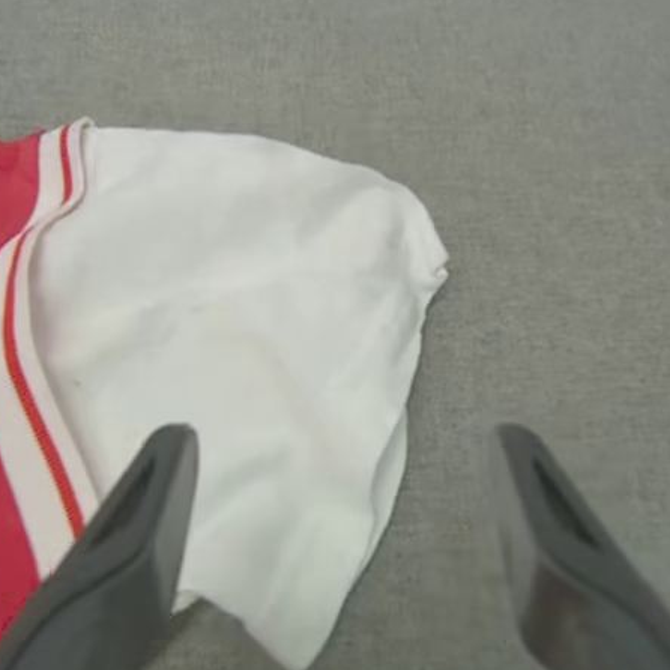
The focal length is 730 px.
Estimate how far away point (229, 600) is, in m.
0.165
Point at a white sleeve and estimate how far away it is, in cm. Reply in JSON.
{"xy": [241, 263], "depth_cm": 19.3}
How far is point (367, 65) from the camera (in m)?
0.259
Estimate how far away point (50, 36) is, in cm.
25.8
